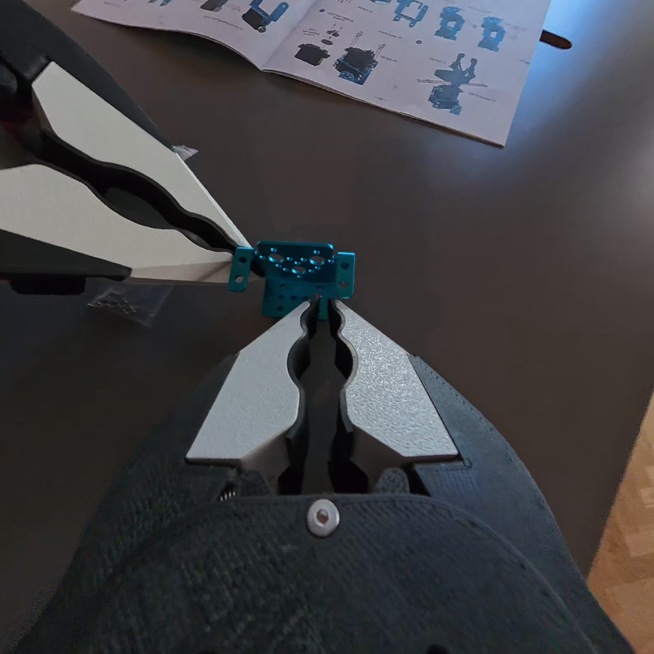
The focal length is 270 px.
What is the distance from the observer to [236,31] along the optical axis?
0.771ft

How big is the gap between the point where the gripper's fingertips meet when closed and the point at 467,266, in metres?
0.098

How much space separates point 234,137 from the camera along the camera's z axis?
0.685 feet

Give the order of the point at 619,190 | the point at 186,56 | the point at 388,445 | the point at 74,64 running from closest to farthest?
the point at 388,445 → the point at 74,64 → the point at 619,190 → the point at 186,56

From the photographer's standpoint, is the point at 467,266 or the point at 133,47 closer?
the point at 467,266

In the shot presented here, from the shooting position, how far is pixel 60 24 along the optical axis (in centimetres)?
25.1

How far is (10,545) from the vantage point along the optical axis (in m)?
0.123

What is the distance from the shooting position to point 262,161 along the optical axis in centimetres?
20.1

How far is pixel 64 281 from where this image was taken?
110 mm

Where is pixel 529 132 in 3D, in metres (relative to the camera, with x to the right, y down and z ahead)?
(0.159, -0.152, 0.215)

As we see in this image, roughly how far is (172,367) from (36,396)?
2.76 inches

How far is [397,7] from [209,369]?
374 mm

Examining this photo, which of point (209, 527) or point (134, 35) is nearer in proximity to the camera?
point (209, 527)

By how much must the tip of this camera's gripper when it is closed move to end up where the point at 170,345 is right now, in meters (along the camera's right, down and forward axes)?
(-0.087, 0.023, 0.002)

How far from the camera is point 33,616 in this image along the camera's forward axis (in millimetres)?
116

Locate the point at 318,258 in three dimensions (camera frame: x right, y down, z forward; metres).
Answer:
(-0.004, -0.035, 0.143)

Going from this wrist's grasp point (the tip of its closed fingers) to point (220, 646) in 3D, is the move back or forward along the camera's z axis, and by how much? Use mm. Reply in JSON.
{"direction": "back", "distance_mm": 116}

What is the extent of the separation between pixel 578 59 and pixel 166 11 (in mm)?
374

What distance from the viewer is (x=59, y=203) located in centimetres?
9.0

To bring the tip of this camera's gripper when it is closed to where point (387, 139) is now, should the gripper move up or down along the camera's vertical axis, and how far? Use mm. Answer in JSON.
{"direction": "up", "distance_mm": 131}

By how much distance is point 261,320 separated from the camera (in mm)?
161

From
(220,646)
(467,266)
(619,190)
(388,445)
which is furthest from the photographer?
(619,190)

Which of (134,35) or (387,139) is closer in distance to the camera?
(387,139)

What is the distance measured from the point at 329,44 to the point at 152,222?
0.242m

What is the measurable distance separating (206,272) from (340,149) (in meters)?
0.150

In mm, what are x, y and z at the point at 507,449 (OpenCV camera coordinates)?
(43, 29, 66)

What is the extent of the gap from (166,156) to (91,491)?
0.158 m
